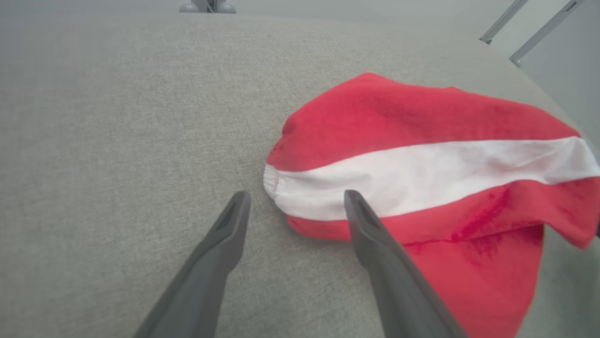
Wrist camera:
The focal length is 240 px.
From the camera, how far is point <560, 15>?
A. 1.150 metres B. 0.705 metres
B

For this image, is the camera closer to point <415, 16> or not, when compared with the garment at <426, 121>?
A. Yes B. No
B

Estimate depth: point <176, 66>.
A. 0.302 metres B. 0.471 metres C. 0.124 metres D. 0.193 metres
D

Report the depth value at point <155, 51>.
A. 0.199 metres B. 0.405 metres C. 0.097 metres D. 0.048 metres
A

